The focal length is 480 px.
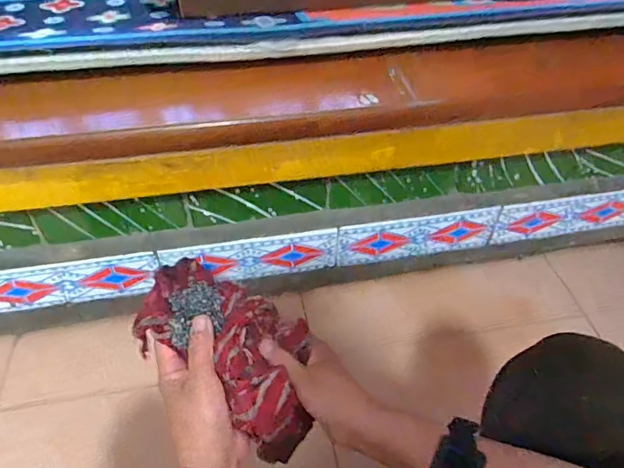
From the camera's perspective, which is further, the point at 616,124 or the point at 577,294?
the point at 577,294

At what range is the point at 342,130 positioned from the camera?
0.434 meters

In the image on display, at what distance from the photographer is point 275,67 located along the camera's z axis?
443mm

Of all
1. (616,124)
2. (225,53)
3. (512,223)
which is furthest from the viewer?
(512,223)

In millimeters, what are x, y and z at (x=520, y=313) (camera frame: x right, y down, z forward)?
(445, 169, 1030)

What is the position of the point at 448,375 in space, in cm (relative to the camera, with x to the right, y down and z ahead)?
(30.0, 31.0, 105.8)

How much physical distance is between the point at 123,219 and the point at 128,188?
6.9 cm

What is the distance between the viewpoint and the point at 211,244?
1.717ft

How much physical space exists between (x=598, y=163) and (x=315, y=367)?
0.413 metres

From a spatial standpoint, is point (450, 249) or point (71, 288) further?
point (450, 249)

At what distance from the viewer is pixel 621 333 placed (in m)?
1.030

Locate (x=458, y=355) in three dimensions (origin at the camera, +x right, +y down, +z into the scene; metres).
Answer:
(0.318, 0.265, 1.052)

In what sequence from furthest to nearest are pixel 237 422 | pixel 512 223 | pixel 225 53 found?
pixel 512 223
pixel 225 53
pixel 237 422

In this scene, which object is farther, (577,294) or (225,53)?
(577,294)

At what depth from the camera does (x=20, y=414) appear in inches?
34.70

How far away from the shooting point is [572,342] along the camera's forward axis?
1.659ft

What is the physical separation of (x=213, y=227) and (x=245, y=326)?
0.143m

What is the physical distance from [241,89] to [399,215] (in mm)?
229

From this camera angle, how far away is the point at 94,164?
1.357 feet

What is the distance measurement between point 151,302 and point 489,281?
81.8cm

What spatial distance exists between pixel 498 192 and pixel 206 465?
16.84 inches

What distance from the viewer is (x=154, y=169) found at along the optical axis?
16.89 inches

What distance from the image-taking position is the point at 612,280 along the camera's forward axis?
1.027 meters
